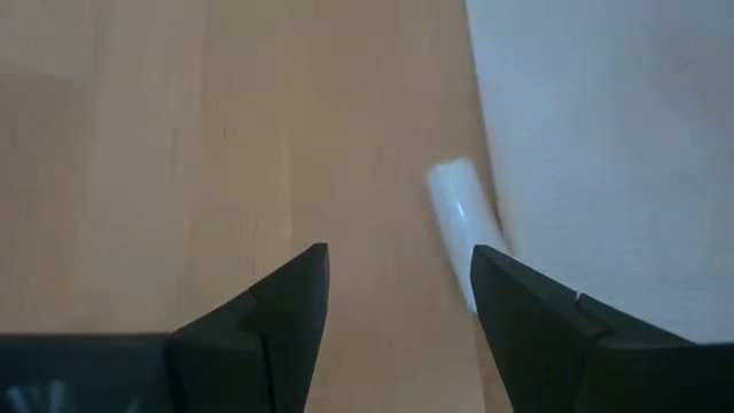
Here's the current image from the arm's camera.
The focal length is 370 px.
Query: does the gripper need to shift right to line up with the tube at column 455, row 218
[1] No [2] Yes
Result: [2]
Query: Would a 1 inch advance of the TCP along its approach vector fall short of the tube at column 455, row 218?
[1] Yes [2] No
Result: [1]
